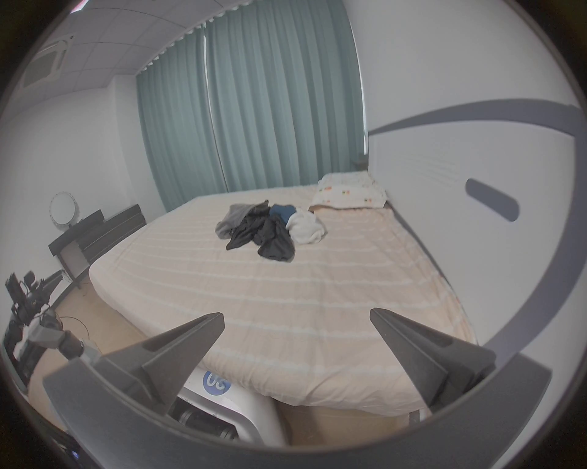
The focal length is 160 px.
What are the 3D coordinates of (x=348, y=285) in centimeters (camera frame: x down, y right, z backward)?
(13.8, 15.3, -40.5)

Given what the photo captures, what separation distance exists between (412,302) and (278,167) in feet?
5.75

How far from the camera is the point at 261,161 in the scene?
172.2cm

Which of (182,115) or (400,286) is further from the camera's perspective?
(182,115)

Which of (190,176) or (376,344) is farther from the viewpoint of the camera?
(190,176)

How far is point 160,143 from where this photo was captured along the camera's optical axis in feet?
5.97

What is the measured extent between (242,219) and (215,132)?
1.64 metres

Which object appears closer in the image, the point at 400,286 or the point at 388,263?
the point at 400,286

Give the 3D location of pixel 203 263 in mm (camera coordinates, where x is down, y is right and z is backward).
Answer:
(115, -359, -577)

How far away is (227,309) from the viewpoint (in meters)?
0.38

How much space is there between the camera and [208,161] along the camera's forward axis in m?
1.83

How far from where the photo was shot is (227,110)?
1462 millimetres

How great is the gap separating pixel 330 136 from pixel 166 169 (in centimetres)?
253.3

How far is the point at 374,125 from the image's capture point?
95.6 cm

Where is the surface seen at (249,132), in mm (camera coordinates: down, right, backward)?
(-1161, -499, -1570)

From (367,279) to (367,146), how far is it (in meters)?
1.45

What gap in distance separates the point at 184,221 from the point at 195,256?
1.966 ft

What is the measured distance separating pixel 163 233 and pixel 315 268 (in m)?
1.07

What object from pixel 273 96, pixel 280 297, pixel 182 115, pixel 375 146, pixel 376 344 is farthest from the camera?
pixel 182 115

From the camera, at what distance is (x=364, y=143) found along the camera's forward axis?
144.1 centimetres

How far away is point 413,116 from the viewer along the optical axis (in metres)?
0.41

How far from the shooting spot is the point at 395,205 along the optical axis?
0.69m

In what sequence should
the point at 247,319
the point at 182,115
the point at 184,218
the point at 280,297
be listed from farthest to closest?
the point at 182,115, the point at 184,218, the point at 280,297, the point at 247,319
